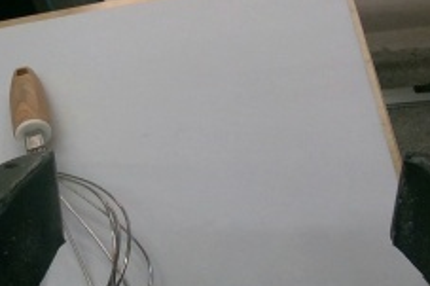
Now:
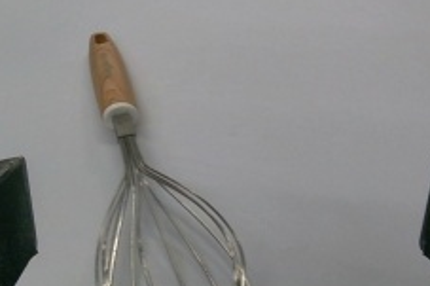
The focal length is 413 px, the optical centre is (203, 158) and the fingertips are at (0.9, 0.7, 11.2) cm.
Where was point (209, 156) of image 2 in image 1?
[121, 157]
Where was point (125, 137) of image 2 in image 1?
[35, 149]
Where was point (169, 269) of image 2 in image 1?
[76, 266]
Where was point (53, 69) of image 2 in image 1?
out of view
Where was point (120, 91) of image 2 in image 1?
[33, 110]
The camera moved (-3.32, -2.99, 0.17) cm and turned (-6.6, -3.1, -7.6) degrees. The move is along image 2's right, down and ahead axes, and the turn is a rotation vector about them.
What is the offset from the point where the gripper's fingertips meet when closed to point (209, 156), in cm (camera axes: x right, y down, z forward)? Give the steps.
Same point in image 1: (121, 157)
Lens distortion: small
Without the rotation = (121, 157) rotated by (6.6, 3.1, 7.6) degrees = (147, 100)
Shift in x = 147 - 209 = -62 px
Pixels from centre = 147 - 203 = -56 px
Depth = (focal length * move right - pixels from centre * move ahead) / shift = (413 * (-3.32) - (-56) * 0.17) / (-62) = (-1371.16 - (-9.52)) / (-62) = -1361.64 / (-62) = 22.0 cm
Right of the camera = (x - centre x) * depth / focal length = (209 - 203) * 22.0 / 413 = 0.3 cm
Down from the camera = (y - centre y) * depth / focal length = (156 - 158) * 22.0 / 413 = -0.1 cm
Offset = (right, down, depth) - fingertips = (0.3, -0.1, 22.0) - (0.9, 0.7, 11.2) = (-0.6, -0.8, 10.8) cm
Is that point where the fingertips would close? no
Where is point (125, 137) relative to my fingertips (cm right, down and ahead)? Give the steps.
Same point in image 1: (35, 149)
Lens distortion: small
Without the rotation = (35, 149) rotated by (6.6, 3.1, 7.6) degrees = (64, 81)
Shift in x = 64 - 125 = -61 px
Pixels from centre = 64 - 203 = -139 px
Depth = (focal length * move right - pixels from centre * move ahead) / shift = (413 * (-3.32) - (-139) * 0.17) / (-61) = (-1371.16 - (-23.63)) / (-61) = -1347.53 / (-61) = 22.1 cm
Right of the camera = (x - centre x) * depth / focal length = (125 - 203) * 22.1 / 413 = -4.2 cm
Down from the camera = (y - centre y) * depth / focal length = (137 - 158) * 22.1 / 413 = -1.1 cm
Offset = (right, down, depth) - fingertips = (-4.2, -1.1, 22.1) - (0.9, 0.7, 11.2) = (-5.1, -1.8, 10.9) cm
Is that point where the fingertips would close? no
